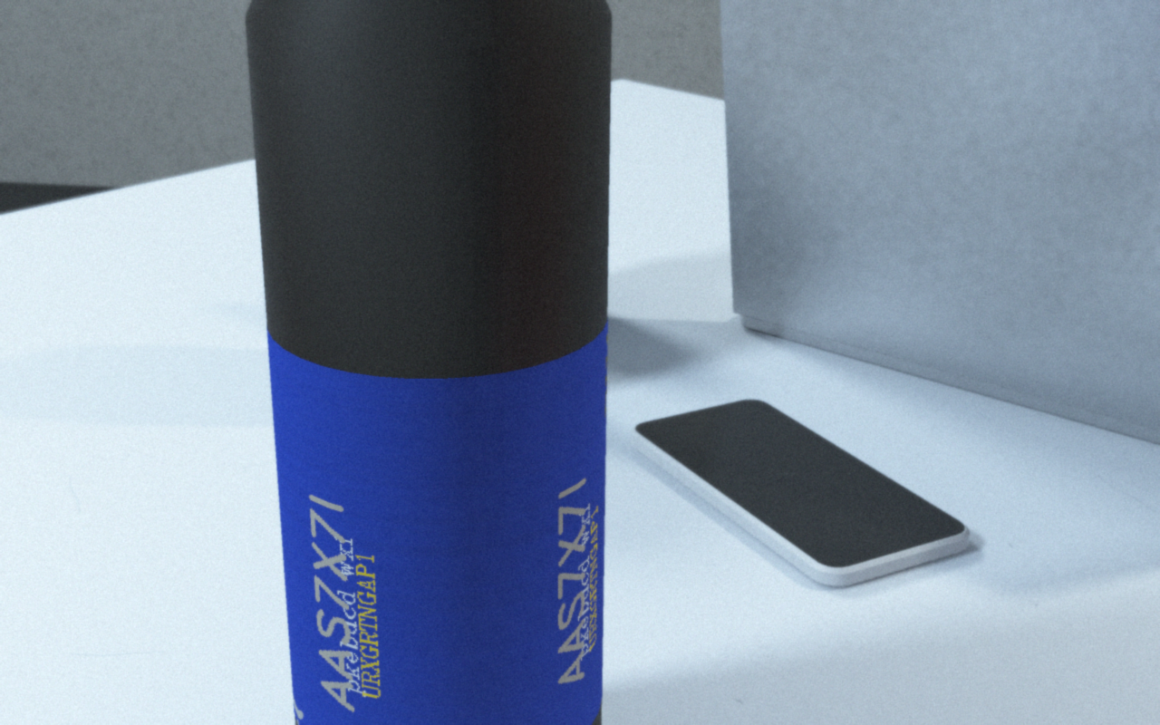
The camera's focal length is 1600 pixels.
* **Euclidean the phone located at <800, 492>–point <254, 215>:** 19.8 inches
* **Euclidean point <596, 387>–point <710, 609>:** 7.7 inches
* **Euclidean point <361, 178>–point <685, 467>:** 13.2 inches
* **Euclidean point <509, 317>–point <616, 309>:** 19.5 inches
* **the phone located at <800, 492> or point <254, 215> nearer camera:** The phone located at <800, 492>
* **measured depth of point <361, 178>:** 14.1 inches
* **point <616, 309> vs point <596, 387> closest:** Point <596, 387>
